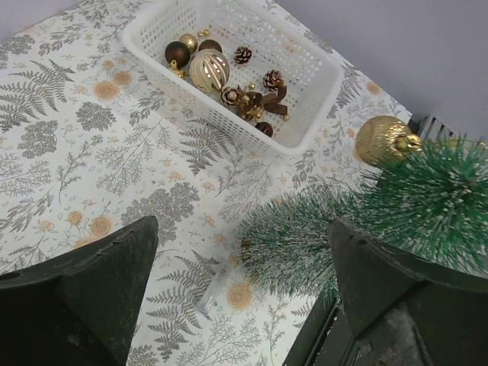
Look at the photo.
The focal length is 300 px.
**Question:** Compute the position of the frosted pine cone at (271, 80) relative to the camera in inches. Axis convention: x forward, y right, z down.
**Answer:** (24.1, 2.2, -8.6)

